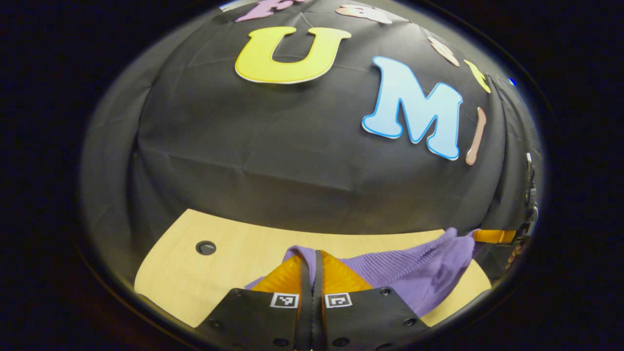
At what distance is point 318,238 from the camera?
470mm

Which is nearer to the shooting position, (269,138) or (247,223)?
(269,138)

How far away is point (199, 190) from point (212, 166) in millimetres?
132

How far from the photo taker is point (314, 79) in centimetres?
33.3

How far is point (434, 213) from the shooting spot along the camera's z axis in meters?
0.508

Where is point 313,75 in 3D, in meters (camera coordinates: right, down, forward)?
(0.004, -0.314, 0.330)

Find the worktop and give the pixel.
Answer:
(195,273)

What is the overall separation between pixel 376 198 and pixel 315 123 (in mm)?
316

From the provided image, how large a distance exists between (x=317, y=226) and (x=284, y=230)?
110 millimetres

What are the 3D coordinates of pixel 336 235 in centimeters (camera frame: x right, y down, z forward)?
(8.5, 22.0, 50.1)

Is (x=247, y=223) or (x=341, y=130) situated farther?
(x=247, y=223)

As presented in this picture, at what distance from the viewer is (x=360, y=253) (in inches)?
16.68

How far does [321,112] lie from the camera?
373mm

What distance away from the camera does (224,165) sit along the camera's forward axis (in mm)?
417

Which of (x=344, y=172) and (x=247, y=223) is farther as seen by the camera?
(x=247, y=223)

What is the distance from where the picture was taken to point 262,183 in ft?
1.445

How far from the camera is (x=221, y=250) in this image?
0.321 m

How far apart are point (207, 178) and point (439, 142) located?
2.541 ft
